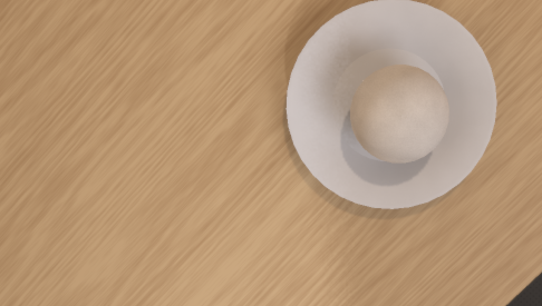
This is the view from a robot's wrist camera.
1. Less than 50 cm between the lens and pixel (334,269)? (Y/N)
Y
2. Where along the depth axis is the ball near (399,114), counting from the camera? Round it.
35 cm
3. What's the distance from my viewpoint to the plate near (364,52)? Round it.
41 cm
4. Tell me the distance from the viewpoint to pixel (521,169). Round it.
41 cm
